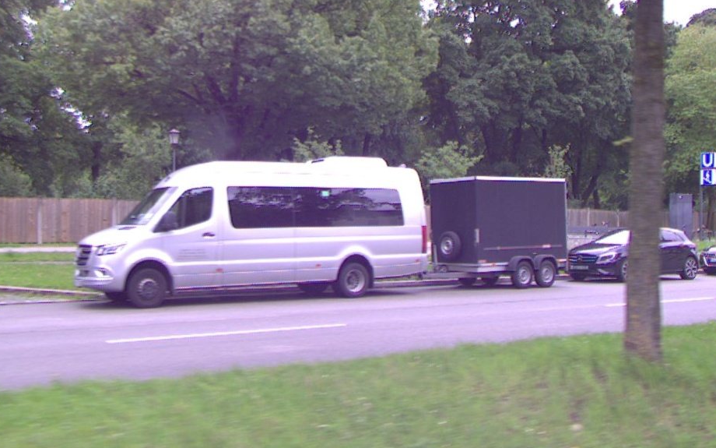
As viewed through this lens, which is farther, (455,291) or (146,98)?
(146,98)

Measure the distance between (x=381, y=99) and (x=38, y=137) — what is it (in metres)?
19.3

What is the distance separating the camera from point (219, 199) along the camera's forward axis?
46.1 feet

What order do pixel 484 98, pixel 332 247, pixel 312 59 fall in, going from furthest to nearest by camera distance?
pixel 484 98 → pixel 312 59 → pixel 332 247

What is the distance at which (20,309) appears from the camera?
11.6m

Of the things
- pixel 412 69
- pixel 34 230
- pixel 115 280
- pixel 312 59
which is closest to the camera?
pixel 115 280

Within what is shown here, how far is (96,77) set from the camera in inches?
828

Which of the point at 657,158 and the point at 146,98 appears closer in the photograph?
the point at 657,158

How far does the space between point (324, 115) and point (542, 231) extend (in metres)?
10.1

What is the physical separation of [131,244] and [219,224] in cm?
167

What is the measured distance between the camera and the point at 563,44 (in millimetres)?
47586

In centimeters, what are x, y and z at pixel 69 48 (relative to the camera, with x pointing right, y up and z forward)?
(-735, 429, 1899)

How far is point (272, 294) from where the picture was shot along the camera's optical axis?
47.9 feet

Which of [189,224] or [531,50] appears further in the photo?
[531,50]

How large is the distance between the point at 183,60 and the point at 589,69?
35.0 m

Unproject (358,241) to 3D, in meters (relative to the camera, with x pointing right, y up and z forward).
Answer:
(-0.01, -0.33, 15.72)

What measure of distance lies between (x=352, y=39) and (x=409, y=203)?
5.15 metres

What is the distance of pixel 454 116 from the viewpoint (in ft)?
171

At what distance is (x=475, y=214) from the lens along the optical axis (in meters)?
17.9

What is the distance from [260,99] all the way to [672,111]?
4403 cm

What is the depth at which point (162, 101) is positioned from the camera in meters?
22.0

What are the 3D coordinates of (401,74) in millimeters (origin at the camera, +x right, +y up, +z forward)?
(1258, 4220, 22486)

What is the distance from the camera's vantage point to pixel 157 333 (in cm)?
900
